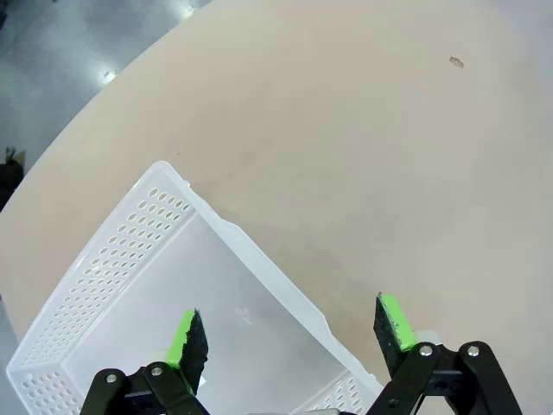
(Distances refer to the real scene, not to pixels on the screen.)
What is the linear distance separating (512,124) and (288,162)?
21.8 cm

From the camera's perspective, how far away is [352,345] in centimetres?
22.2

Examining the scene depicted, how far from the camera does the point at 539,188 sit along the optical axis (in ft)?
0.70

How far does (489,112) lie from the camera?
232mm

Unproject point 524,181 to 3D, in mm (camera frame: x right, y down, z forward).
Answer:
(224, -27, 217)

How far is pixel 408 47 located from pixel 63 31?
7.587 feet

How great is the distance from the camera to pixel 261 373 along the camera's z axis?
0.760ft

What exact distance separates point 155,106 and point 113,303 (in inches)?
7.62

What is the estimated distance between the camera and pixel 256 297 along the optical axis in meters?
0.24

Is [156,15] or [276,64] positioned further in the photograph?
[156,15]

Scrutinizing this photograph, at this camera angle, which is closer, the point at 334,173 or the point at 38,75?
the point at 334,173

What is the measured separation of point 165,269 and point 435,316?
0.23m

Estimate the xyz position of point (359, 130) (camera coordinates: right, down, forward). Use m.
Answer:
(0.070, -0.068, 0.248)

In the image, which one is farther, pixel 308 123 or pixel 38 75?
pixel 38 75

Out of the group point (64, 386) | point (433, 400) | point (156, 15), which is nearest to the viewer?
point (433, 400)

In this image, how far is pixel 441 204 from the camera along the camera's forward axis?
0.23 meters

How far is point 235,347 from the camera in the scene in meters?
0.24

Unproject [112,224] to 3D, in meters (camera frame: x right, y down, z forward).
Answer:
(-0.114, 0.009, 0.198)

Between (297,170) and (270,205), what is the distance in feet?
0.12

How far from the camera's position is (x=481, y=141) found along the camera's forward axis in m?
0.23

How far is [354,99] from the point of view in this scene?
25.2cm

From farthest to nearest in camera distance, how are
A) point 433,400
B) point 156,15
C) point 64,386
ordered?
point 156,15 → point 64,386 → point 433,400

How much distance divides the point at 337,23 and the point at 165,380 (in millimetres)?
315
